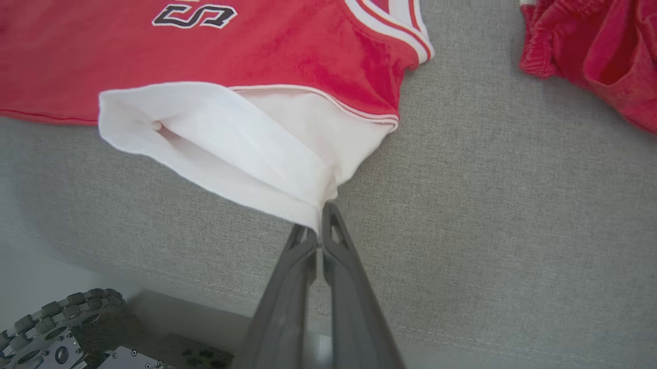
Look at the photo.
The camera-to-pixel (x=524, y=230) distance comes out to 15.1 centimeters.
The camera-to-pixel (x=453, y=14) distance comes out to 17.7 centimeters.
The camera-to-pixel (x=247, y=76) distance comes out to 17.4 centimeters.
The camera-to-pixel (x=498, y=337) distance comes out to 15.7 centimeters.
